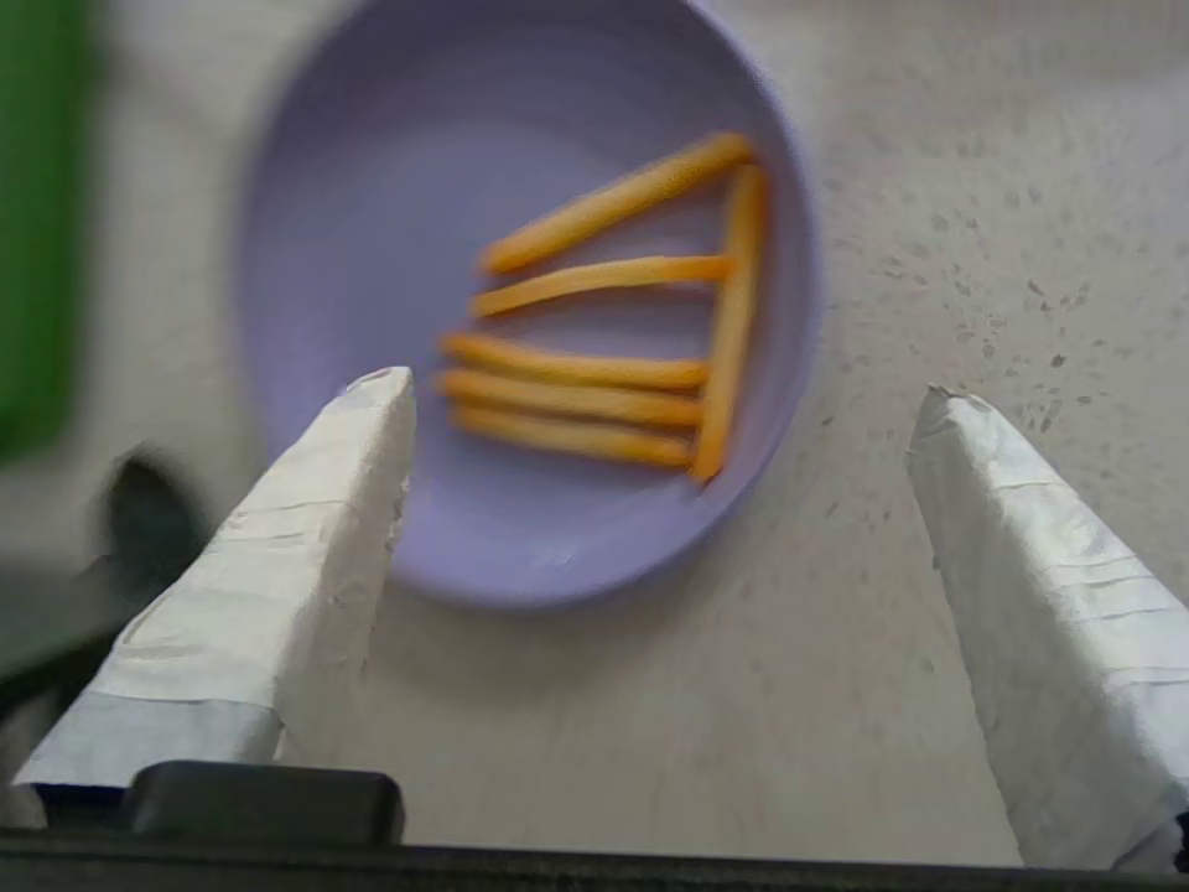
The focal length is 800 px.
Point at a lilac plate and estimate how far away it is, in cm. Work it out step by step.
Pixel: (471, 107)
Opposite edges: (239, 303), (819, 303)
Span in pixels = 819 − 239 = 580 px
True span ≈ 19.3 cm
Distance = focal length × true span ÷ span in pixels = 800 × 19.3 ÷ 580 = 26.6 cm
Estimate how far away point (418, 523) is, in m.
0.283
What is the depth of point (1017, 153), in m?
0.219
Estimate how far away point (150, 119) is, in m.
0.311
